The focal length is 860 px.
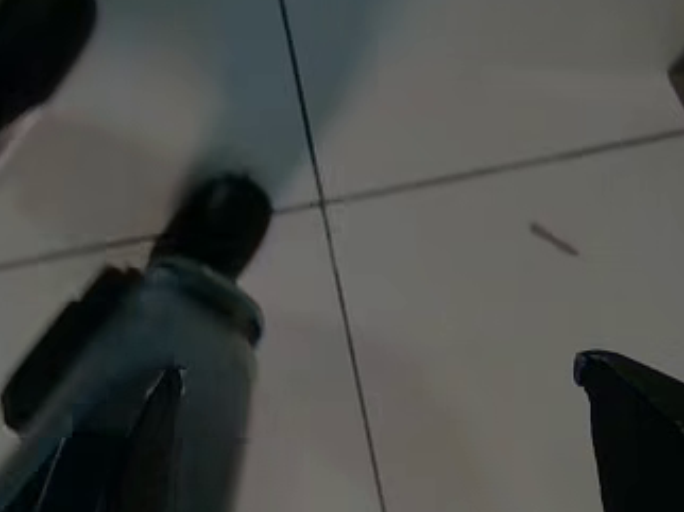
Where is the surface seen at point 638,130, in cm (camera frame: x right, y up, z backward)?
(22.1, 9.4, -65.3)

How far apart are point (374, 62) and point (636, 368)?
550 millimetres

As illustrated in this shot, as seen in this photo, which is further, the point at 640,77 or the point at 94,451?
the point at 640,77

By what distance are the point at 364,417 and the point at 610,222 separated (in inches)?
9.85

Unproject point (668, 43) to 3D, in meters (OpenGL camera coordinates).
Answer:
(0.239, 0.156, -0.640)

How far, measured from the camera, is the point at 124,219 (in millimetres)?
665

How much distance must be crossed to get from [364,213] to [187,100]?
15.8cm

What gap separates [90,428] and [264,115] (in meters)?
0.568

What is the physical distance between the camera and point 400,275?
26.72 inches

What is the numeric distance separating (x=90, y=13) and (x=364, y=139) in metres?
0.220

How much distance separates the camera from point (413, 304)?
68.5 centimetres

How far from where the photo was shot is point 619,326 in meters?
0.692

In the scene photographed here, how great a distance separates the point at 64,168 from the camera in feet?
2.140

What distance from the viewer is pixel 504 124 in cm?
64.9

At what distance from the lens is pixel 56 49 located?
0.603 metres

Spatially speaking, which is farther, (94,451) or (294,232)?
(294,232)

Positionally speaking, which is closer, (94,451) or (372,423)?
(94,451)

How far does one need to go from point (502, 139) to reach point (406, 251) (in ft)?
0.367

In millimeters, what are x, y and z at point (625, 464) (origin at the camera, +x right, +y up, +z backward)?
(33, -24, -102)

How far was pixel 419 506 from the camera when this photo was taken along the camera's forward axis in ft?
2.437

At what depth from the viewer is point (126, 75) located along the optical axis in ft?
2.085
